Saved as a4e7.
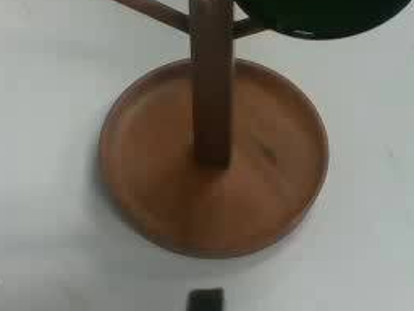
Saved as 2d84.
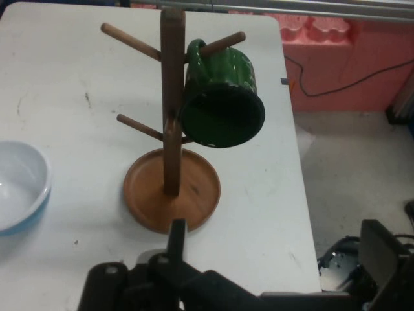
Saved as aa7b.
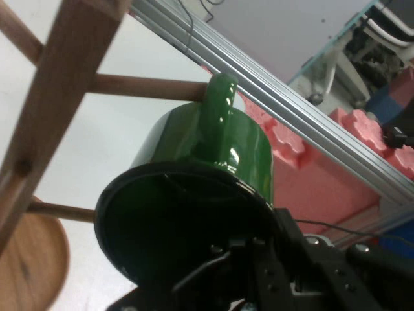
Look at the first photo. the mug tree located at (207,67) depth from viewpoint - 533 mm
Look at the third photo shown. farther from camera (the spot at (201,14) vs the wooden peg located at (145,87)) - The spot at (201,14)
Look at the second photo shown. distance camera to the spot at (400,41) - 1251 mm
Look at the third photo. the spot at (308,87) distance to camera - 2224 mm
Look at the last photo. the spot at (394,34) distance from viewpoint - 1987 mm
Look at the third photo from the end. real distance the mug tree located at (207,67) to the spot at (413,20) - 234 mm
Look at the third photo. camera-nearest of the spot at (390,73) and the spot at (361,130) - The spot at (361,130)
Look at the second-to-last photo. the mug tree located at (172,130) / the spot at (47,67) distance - 432 mm
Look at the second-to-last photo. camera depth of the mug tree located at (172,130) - 440 mm
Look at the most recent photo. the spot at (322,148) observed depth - 1029 mm
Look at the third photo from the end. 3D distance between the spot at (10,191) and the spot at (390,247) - 244 mm
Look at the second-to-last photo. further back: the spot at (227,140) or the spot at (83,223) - The spot at (83,223)
